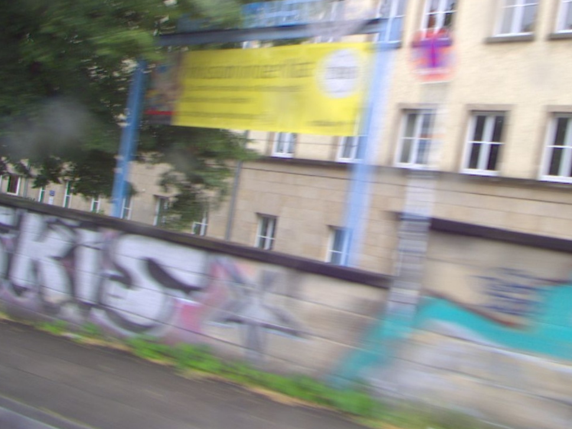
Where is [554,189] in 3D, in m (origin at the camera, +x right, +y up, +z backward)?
(7.00, 0.63, -14.64)

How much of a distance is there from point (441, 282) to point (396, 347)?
2.13ft

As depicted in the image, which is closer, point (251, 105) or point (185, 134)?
point (251, 105)

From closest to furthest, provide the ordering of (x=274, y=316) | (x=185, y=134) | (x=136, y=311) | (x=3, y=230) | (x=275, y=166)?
(x=274, y=316), (x=136, y=311), (x=3, y=230), (x=185, y=134), (x=275, y=166)

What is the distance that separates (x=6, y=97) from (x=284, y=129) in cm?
410

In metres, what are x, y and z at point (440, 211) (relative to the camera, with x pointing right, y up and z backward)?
(4.59, 0.08, -16.90)

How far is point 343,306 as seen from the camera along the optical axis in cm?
522

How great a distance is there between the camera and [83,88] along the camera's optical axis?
963 cm

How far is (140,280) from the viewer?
6.50m

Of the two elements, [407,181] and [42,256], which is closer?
[42,256]

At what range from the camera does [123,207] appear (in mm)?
8913

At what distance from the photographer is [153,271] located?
636 cm

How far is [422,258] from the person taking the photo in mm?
4895

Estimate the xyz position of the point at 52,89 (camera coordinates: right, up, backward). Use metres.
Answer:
(-4.38, 2.26, -11.69)

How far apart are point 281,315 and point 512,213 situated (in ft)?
38.5

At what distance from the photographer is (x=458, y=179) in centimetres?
1638

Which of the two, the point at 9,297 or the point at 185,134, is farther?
the point at 185,134

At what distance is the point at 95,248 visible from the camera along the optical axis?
6.88m

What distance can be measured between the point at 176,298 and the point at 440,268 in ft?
9.37

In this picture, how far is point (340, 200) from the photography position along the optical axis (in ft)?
63.6

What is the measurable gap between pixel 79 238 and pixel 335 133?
3.19 m

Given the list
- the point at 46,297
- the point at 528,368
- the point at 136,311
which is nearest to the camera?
the point at 528,368

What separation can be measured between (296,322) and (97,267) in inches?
105
